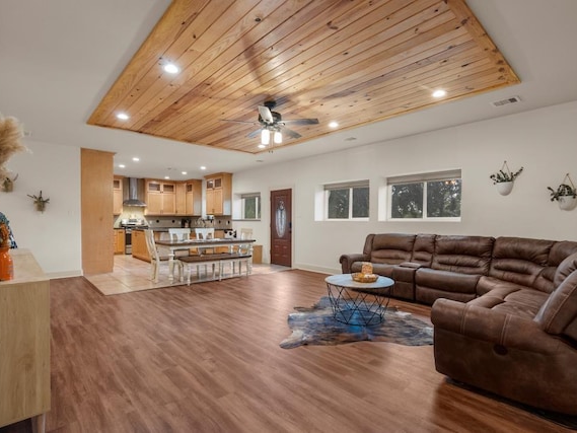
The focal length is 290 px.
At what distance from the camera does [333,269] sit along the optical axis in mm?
6410

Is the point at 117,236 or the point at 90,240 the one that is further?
the point at 117,236

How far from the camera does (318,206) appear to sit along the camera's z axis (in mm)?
6802

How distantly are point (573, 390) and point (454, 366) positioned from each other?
639 mm

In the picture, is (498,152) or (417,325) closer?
(417,325)

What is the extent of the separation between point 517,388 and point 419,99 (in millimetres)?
3068

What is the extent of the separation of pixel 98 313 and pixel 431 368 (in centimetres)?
381

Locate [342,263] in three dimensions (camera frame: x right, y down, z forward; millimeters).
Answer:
(932, 807, 5048)

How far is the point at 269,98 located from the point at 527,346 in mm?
3320

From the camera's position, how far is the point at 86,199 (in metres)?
6.23

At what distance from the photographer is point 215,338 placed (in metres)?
3.00

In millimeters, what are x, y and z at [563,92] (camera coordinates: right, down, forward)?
(3170, -1426, 3326)

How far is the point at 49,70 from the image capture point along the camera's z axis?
2896 mm

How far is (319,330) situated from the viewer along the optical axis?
3.18 meters

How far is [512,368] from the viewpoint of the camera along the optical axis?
190 centimetres

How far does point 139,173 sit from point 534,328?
10323mm

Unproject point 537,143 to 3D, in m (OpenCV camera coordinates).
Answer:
(3.33, -0.97, 3.85)

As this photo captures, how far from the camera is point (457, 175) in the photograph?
472 cm

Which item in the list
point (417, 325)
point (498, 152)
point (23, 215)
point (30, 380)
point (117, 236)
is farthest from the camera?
point (117, 236)

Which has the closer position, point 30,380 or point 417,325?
point 30,380

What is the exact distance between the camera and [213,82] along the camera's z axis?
3.11m

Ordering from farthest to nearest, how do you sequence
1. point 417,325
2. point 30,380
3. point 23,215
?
point 23,215 → point 417,325 → point 30,380

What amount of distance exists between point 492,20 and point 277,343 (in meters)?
3.22
